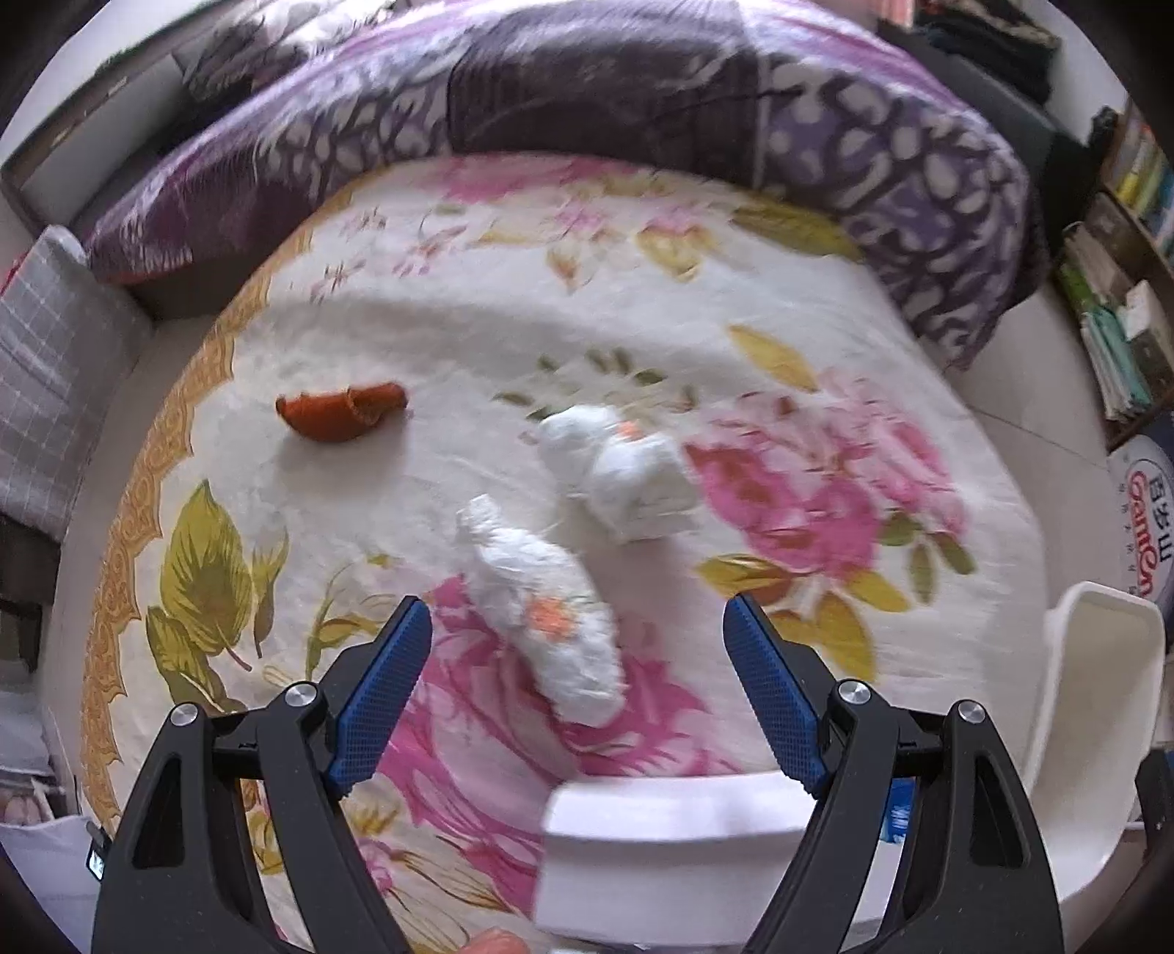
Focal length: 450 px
**Question:** How wide does the crumpled white tissue measure?
**Answer:** 3.5 cm

**Question:** Out of the white box and the floral blanket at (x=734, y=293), which is closer in?
**Answer:** the white box

**Question:** What's the range from the camera to the crumpled white tissue?
**Answer:** 14.0 cm

**Question:** What's the z-distance of the orange peel from the camera?
**Answer:** 19.1 cm

